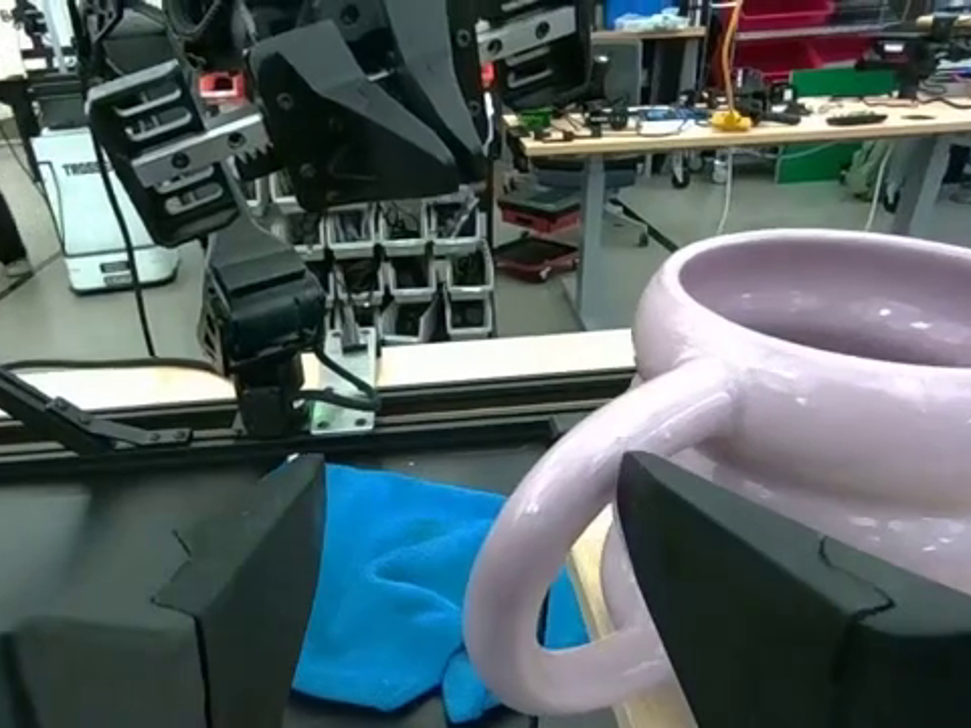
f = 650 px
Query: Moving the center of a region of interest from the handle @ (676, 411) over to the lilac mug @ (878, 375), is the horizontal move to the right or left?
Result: right
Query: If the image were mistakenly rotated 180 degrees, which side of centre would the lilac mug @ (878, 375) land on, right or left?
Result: left
